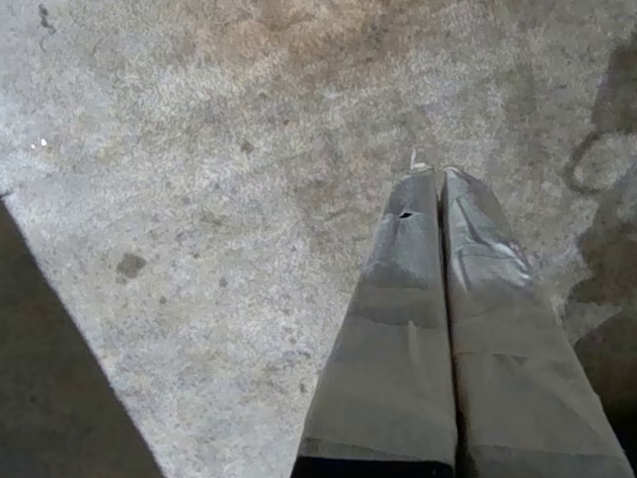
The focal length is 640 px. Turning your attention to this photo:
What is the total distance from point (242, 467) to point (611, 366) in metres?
0.321

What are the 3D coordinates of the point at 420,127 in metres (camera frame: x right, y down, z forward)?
(0.073, -0.079, 0.448)

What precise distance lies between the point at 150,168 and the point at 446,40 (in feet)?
0.773

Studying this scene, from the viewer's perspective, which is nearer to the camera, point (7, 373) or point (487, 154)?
point (487, 154)

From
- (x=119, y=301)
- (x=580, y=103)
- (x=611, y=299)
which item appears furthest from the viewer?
(x=119, y=301)

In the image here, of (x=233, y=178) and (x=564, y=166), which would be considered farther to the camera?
(x=233, y=178)

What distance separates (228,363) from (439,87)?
0.910ft

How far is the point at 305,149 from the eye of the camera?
46.6 centimetres

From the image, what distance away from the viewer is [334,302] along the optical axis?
0.503 meters

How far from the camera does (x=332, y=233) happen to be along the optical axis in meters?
0.483

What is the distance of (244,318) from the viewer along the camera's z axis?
51.6cm

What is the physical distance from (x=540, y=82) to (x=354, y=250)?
0.182 metres

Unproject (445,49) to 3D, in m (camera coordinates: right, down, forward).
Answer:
(0.088, -0.130, 0.429)

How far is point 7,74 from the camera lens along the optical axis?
48.1cm

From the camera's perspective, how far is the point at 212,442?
56.1cm

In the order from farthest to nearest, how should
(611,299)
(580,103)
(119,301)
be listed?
(119,301), (611,299), (580,103)

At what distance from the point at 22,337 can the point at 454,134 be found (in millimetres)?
391

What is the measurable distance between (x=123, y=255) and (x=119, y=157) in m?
0.078

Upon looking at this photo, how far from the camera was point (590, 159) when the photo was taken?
43.7cm

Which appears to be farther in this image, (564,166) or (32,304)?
(32,304)

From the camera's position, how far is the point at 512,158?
446 millimetres

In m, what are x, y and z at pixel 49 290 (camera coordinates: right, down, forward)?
(-0.215, 0.041, 0.536)

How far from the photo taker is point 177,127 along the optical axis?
0.474 m
